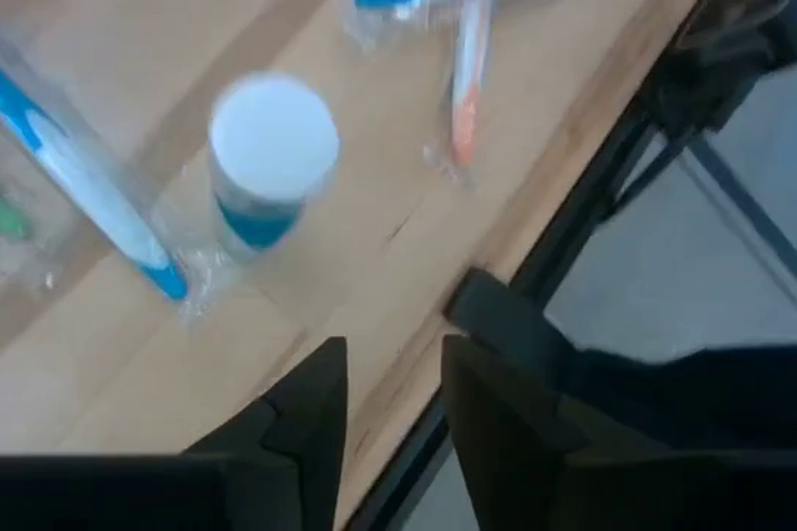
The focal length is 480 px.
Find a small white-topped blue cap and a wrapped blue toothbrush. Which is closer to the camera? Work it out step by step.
Small white-topped blue cap: pixel (267, 148), depth ≈ 8.2 cm
Wrapped blue toothbrush: pixel (73, 164), depth ≈ 14.6 cm
Depths: 8.2 < 14.6
Closer to the camera: small white-topped blue cap
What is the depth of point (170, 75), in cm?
16.1
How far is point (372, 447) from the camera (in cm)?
18.3
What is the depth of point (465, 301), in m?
0.19
